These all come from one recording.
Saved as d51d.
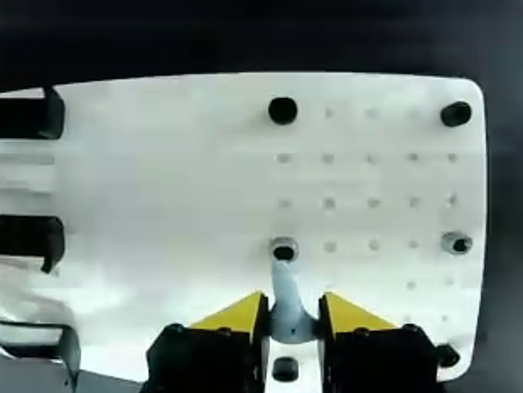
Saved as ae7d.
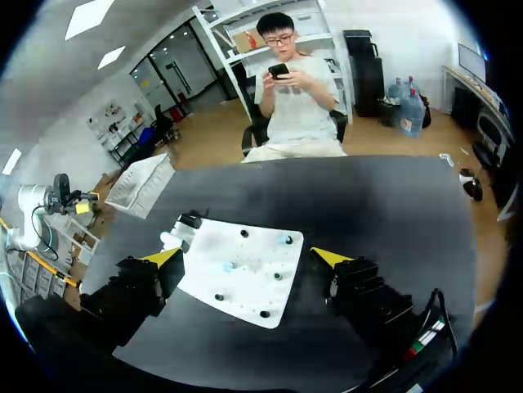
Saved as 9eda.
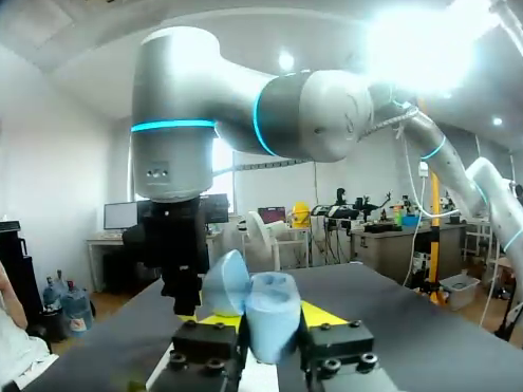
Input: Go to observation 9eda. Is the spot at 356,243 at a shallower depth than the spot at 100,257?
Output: Yes.
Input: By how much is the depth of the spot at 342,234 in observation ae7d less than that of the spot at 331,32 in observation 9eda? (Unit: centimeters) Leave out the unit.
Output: 145.9
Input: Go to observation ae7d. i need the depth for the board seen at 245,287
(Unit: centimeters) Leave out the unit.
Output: 23.8
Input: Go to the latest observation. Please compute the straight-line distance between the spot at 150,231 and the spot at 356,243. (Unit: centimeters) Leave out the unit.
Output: 177.4
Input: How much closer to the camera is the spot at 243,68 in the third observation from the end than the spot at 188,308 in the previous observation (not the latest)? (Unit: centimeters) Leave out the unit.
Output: 8.0
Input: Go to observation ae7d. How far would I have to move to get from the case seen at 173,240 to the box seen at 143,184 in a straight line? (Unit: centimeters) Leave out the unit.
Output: 27.2
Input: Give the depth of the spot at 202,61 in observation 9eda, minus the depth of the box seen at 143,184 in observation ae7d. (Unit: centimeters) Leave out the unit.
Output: -27.6
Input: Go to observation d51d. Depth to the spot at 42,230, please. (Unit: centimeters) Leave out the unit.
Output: 15.0
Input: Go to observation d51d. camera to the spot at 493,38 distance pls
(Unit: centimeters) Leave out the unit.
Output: 15.2
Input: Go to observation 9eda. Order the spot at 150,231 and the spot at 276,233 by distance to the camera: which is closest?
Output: spot at 150,231
